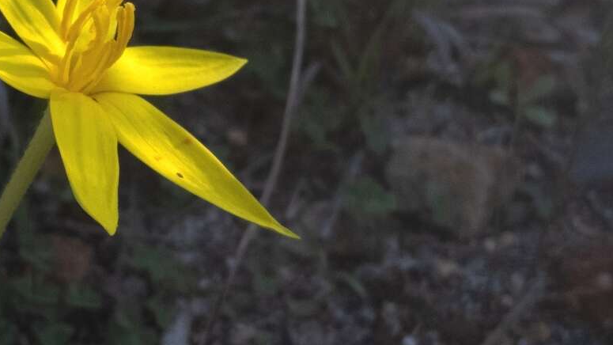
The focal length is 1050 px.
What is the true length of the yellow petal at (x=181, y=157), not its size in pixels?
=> Roughly 2.4 centimetres.
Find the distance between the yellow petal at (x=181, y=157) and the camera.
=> Roughly 10.1 centimetres.
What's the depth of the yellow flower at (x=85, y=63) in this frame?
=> Roughly 10.0 centimetres.
